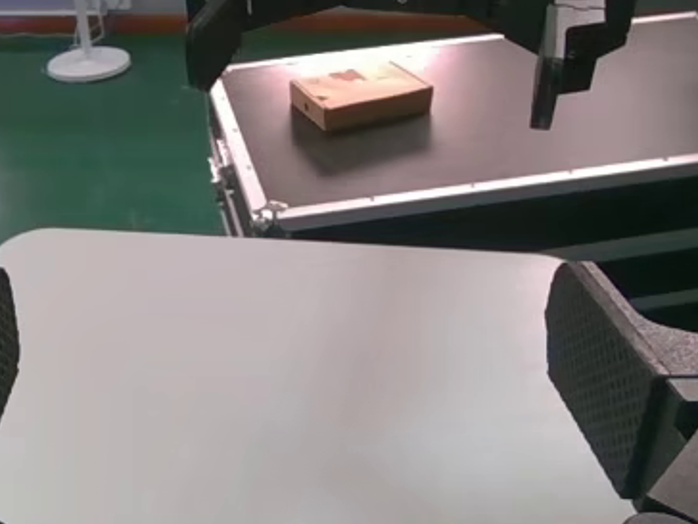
Q1. Which has more distance from the camera: the spot at (163, 81) or the black flight case at pixel (583, 123)?
A1. The spot at (163, 81)

Q2. Is the spot at (411, 177) less than 340 cm out from the lens? Yes or no?
A2. Yes

Q3. how far is it the spot at (163, 81) to the black flight case at pixel (583, 123)
A3. 215 cm

Q4. So how much further back is the spot at (94, 68) than the spot at (110, 204), then?
A4. 77 cm

Q5. How far away from the viewer does the spot at (219, 475) sit?
A5. 58 cm

Q6. Are the camera and the spot at (394, 507) separated by more than 100 cm? Yes or no?
A6. No

